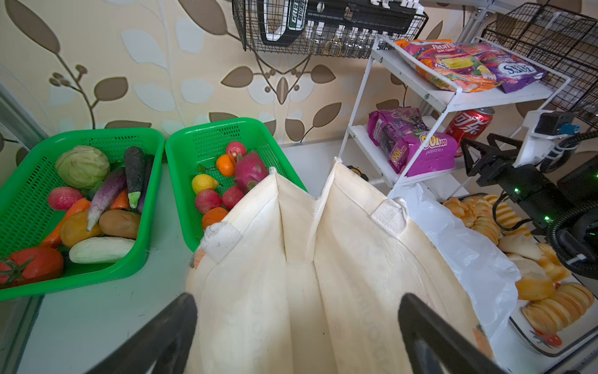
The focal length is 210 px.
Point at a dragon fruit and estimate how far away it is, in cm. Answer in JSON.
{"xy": [250, 168], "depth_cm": 51.3}
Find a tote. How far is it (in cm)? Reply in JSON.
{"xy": [306, 268], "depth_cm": 47.3}
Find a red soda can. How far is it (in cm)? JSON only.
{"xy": [470, 122], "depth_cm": 44.4}
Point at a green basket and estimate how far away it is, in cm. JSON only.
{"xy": [196, 146], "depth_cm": 59.7}
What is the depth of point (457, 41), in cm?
68.4
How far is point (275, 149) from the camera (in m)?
0.562
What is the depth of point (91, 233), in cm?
41.7
